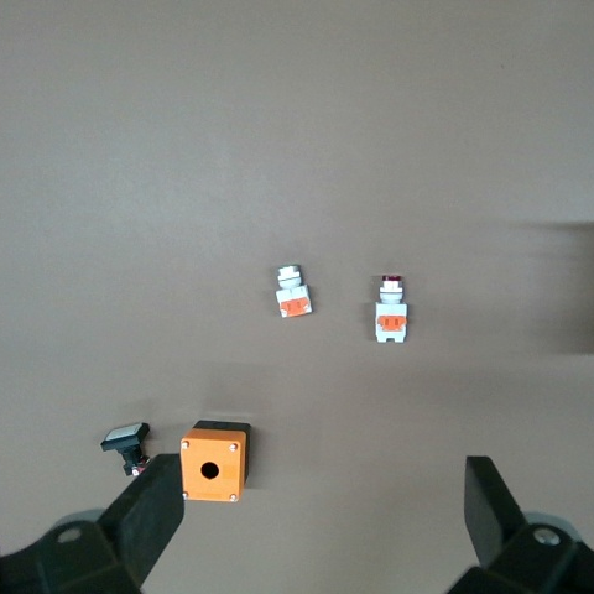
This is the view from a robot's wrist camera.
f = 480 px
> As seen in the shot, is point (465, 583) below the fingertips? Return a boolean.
True
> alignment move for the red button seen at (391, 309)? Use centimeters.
5.6 right / 1.5 up
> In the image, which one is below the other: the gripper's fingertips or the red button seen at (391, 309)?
The gripper's fingertips
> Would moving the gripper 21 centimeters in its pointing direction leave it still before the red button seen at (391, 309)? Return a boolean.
True
